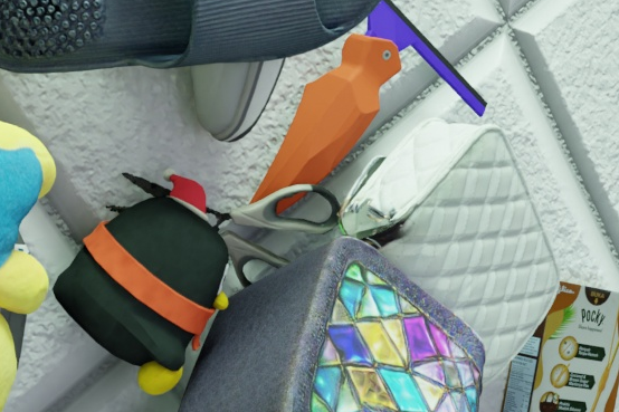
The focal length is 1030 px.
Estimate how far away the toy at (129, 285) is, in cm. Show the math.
Edge pixels: (202, 187), (99, 345)
Actual size ≈ 12.0 cm
Apparent size = √((202 - 99)² + (345 - 187)²) = 189 px
Depth = focal length × actual size / apparent size = 1030 × 12.0 / 189 = 65.4 cm
